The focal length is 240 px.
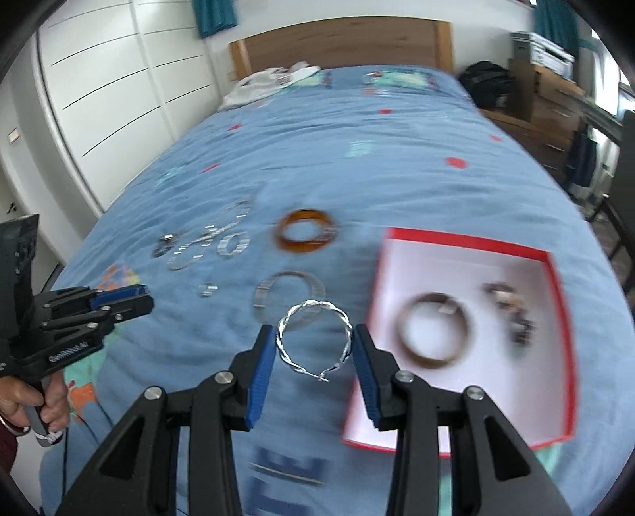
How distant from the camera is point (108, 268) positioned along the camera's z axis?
1.191 ft

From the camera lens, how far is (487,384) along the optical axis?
0.517ft

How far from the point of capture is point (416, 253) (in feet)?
0.829

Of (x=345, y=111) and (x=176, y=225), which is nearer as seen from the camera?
(x=176, y=225)

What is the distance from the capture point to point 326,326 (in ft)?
0.727

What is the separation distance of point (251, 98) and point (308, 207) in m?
1.196

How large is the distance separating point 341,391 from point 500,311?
0.588 feet

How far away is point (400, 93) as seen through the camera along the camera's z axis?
82.4 centimetres

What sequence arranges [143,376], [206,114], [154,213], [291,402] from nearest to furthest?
1. [291,402]
2. [143,376]
3. [154,213]
4. [206,114]

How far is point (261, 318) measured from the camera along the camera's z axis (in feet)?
0.795

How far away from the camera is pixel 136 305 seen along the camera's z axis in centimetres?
16.0

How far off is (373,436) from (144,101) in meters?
1.706

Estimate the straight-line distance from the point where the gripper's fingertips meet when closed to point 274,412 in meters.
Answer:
0.107

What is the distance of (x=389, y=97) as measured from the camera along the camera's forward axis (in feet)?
2.566

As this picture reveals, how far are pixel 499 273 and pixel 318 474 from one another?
10.63 inches

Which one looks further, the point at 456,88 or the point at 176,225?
the point at 456,88

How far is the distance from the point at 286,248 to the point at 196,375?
0.592ft

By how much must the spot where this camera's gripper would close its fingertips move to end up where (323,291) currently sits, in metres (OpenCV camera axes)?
(0.008, -0.012, 0.118)

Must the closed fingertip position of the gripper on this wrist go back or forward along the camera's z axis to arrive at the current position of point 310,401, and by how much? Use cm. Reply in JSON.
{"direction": "forward", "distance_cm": 5.3}

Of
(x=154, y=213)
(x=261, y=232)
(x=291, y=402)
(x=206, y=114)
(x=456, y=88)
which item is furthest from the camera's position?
(x=206, y=114)

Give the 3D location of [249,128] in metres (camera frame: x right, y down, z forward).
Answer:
(-0.218, -0.463, 0.699)

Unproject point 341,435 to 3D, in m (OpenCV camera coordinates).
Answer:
(0.021, 0.134, 0.160)

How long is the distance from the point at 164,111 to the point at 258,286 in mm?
1586

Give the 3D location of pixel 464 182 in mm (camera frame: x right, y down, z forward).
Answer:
(252, -141, 335)

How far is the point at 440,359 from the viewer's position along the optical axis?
18.4cm

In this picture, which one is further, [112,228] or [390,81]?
[390,81]

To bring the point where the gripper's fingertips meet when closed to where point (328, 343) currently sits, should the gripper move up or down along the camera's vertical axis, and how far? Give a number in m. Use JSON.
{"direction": "down", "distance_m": 0.032}
